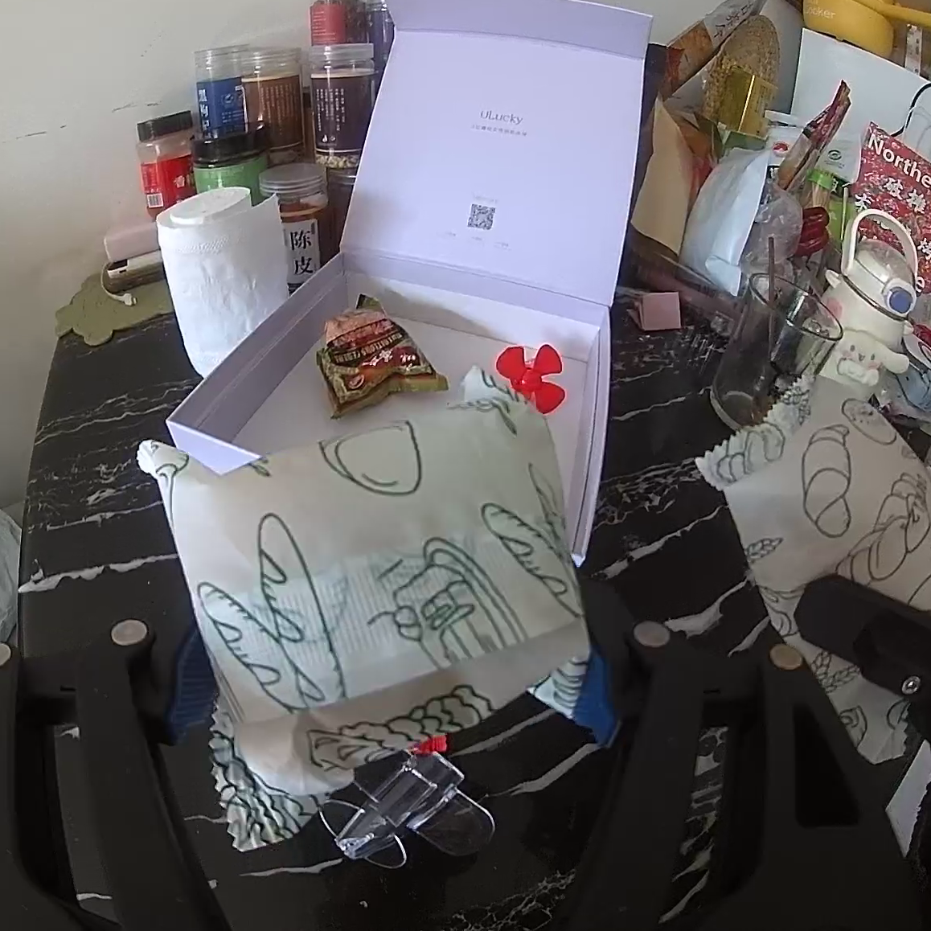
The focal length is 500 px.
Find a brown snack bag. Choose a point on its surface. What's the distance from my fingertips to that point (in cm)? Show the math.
Where the fingertips would meet: pixel (391, 530), depth ≈ 13.1 cm
Brown snack bag: pixel (380, 365), depth ≈ 32.3 cm
Ahead = object depth − fingertip depth = 32.3 − 13.1 = 19.2 cm
Right of the fingertips ≈ -0.7 cm
Down from the fingertips ≈ -5.8 cm
Total distance = √(ahead² + right² + down²) = √(19.2² + (-0.7)² + (-5.8)²) = 20.1 cm
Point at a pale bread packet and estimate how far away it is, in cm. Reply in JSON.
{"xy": [376, 570], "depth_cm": 7.1}
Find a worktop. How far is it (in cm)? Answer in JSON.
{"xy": [666, 401], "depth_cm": 35.0}
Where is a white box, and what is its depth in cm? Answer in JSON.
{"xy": [597, 441], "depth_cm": 25.0}
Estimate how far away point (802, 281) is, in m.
0.379
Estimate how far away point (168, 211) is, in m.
0.303
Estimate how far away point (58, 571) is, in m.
0.236
